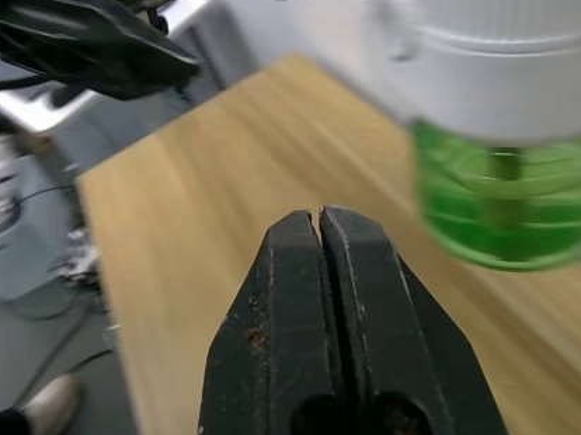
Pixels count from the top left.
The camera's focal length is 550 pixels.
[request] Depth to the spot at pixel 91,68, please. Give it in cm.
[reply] ~14.7 cm
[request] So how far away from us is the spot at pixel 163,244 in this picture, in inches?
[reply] ~18.3 in
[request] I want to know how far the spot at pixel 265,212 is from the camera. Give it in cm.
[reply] ~45.4 cm
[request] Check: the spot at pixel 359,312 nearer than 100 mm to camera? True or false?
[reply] True
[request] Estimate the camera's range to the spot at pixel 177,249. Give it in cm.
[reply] ~45.6 cm
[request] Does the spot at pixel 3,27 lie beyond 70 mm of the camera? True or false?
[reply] True
